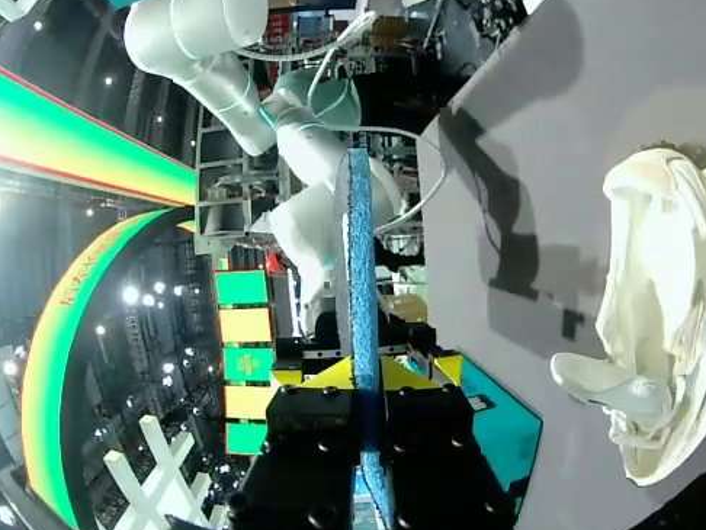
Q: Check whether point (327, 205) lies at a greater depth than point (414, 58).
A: no
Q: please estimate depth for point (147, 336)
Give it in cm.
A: 499.0 cm
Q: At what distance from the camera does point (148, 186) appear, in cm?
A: 451.5 cm
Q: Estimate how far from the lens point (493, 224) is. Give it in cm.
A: 51.1 cm
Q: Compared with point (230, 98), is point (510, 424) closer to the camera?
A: yes
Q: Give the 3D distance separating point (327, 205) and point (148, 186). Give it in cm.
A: 566.6 cm
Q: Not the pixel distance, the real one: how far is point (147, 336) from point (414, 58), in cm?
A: 629.2 cm
